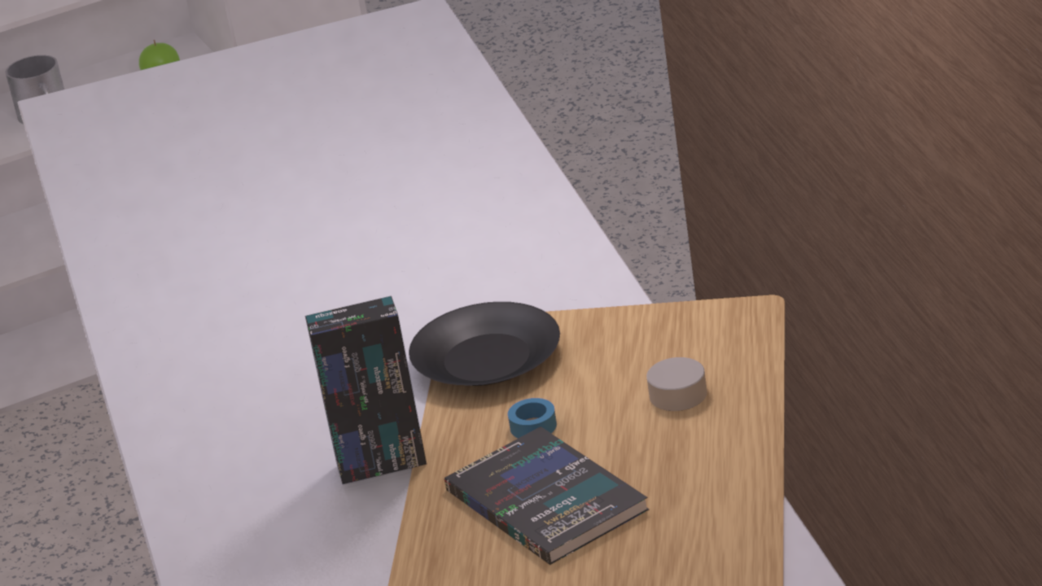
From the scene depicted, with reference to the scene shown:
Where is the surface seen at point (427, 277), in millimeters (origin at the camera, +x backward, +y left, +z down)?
(-2978, 105, -17)

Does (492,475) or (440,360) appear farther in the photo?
(440,360)

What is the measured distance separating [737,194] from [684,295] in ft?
2.870

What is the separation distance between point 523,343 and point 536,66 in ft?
8.247

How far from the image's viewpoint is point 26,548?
13.446 ft

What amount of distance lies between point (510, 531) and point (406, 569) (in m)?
0.105

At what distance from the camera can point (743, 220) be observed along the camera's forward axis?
3606 millimetres

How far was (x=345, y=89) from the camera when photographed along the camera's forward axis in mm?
3416

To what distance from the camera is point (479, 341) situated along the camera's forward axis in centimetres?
283.6

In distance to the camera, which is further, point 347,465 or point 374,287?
point 374,287

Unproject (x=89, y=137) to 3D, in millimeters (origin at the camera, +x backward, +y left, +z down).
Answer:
(-3399, 553, -199)

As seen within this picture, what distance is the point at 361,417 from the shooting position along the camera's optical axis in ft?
8.577

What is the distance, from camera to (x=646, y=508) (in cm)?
254.1

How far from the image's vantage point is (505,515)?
2.540 meters

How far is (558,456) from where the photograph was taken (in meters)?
2.612

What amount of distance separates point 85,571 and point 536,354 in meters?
1.455

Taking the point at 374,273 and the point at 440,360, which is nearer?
the point at 440,360
